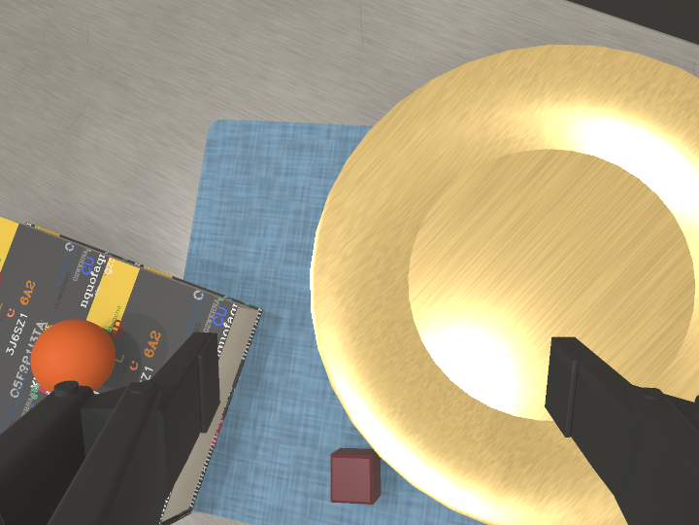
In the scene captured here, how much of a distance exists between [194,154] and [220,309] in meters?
0.113

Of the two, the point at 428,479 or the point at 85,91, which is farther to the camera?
the point at 85,91

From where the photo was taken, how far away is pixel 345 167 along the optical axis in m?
0.326

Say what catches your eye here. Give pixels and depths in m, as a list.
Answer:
- ball (73, 355): 0.288 m
- block (354, 475): 0.295 m
- book (126, 314): 0.325 m
- plate (508, 264): 0.310 m

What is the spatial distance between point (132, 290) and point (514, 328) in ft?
0.677

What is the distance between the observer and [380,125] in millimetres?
324

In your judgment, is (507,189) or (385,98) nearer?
(507,189)

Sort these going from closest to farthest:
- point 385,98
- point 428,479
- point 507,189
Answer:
1. point 428,479
2. point 507,189
3. point 385,98

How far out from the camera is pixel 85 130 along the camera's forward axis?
0.392 m

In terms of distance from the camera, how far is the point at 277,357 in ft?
1.107

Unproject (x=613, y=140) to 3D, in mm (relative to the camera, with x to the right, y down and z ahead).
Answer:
(135, -62, 303)

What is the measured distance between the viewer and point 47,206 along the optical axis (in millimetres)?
391

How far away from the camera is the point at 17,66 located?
0.414 metres

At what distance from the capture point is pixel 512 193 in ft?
1.032

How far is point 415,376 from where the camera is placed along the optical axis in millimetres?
309

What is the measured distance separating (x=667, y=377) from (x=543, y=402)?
5.9 centimetres

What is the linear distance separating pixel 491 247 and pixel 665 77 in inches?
4.65

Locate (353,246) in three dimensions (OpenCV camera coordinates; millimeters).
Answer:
(2, -9, 322)
